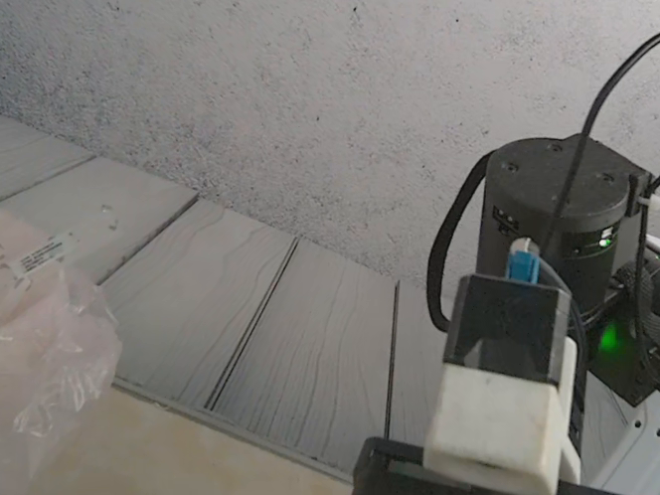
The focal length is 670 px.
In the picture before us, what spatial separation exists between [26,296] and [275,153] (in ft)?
1.126

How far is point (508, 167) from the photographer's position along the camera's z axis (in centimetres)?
25.0

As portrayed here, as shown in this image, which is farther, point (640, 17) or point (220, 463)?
point (220, 463)

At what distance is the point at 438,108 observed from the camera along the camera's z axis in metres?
0.711

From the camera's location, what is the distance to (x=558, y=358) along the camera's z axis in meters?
0.165

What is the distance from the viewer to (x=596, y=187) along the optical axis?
9.52 inches

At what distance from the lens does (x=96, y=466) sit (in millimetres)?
705

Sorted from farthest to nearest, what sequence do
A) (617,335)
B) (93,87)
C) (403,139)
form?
(93,87), (403,139), (617,335)

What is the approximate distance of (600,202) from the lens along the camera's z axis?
0.237m

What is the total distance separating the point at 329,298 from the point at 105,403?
0.843ft

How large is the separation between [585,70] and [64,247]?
513 mm

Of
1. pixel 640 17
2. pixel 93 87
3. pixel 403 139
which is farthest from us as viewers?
pixel 93 87

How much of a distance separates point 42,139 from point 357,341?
0.424m

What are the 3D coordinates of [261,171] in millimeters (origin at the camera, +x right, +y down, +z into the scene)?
(-72, -85, 780)

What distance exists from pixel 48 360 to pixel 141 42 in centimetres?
41.4

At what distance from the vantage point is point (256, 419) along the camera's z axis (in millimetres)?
872

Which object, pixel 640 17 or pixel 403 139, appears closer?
pixel 640 17

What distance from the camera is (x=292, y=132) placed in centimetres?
75.7

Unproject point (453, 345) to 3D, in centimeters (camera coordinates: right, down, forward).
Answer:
(3.3, 2.3, 17.2)

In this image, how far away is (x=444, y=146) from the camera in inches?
28.47

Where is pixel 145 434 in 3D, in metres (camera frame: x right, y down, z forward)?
(-0.184, 0.177, 0.761)

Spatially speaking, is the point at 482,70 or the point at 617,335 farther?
the point at 482,70

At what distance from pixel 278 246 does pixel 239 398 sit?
18.6 cm
